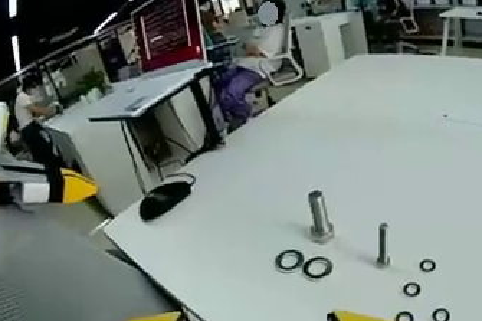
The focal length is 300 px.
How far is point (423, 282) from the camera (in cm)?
27.4
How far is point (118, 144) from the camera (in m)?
2.203
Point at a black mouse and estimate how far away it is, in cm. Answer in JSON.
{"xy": [167, 195], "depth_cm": 55.7}
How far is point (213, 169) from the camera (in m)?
0.650
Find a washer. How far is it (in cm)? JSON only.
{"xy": [317, 259], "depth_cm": 35.6}
